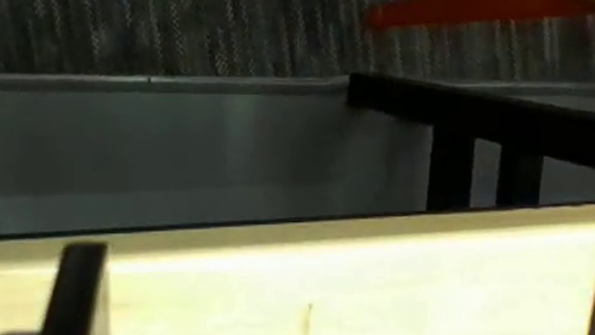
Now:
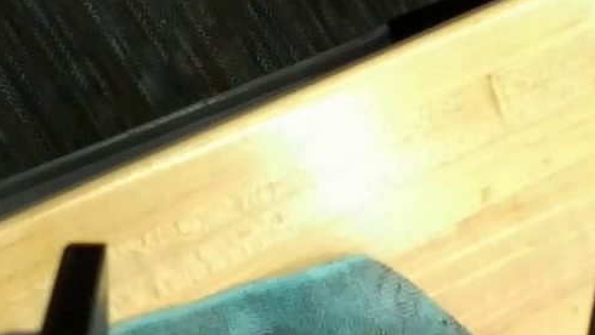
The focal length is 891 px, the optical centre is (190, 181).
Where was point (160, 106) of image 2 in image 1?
[104, 64]
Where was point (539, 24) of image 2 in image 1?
[380, 274]
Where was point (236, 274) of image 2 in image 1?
out of view
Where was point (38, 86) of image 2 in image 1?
out of view
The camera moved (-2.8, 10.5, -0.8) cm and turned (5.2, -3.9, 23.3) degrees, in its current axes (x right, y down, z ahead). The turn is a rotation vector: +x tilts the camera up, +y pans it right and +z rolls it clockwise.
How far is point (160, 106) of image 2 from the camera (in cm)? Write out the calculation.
In image 1: (104, 64)
Lens distortion: small
With the camera's turn undone = (104, 64) rotated by (-5.2, 3.9, -23.3) degrees = (141, 175)
Shift in y = 175 − 106 = 69 px
Pixels from centre = 175 − 181 = -6 px
Depth = (focal length × move down − pixels from centre × move ahead) ÷ shift = (891 × 10.5 − (-6) × (-0.8)) ÷ 69 = (9355.5 − 4.8) ÷ 69 = 9350.7 ÷ 69 = 135.5 cm
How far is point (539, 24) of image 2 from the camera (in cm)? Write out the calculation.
In image 1: (380, 274)
Lens distortion: small
With the camera's turn undone = (380, 274) rotated by (-5.2, 3.9, -23.3) degrees = (484, 259)
Shift in y = 259 − 24 = 235 px
Pixels from centre = 259 − 181 = 78 px
Depth = (focal length × move down − pixels from centre × move ahead) ÷ shift = (891 × 10.5 − 78 × (-0.8)) ÷ 235 = (9355.5 − (-62.4)) ÷ 235 = 9417.9 ÷ 235 = 40.1 cm
